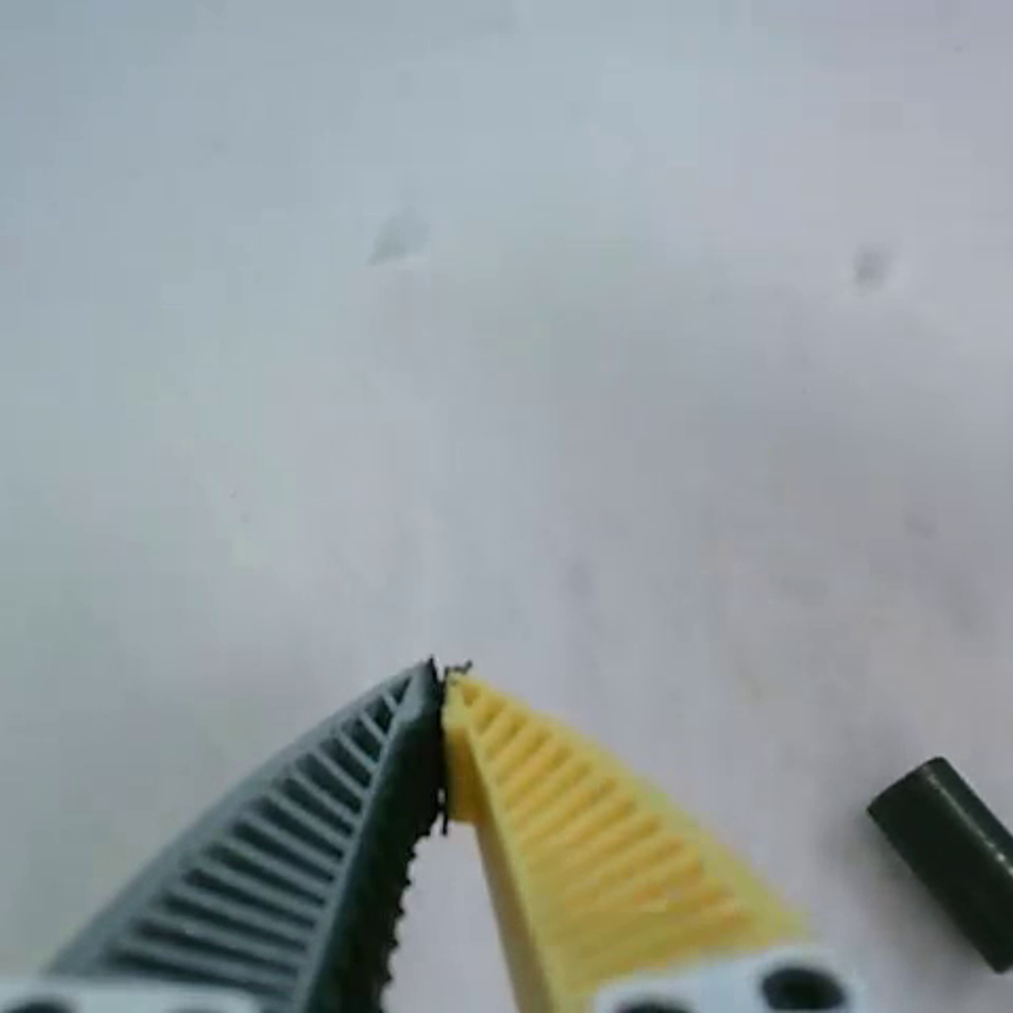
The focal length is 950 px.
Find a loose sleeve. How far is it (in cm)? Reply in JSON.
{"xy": [973, 864], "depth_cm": 16.6}
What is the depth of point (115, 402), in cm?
26.7
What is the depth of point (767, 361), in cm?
25.0
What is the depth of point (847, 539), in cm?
21.9
